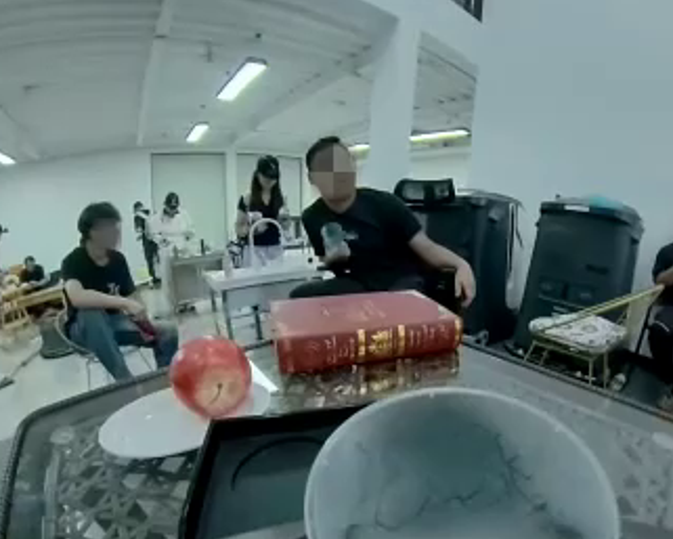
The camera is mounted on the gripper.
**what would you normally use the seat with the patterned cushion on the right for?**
sitting on

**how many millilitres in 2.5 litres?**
2500 ml

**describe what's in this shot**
A table with a thick red book, a round red fruit on a white plate and a pale bowl-like container, with several people sitting and standing in a white room behind it.

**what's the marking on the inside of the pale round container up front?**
dark, crack-like branching lines

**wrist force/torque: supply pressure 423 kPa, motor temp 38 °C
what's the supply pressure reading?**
The supply pressure is 423 kPa.

**Range to the cup at [460, 523]? No need to be exact.**
Close to 76 millimeters.

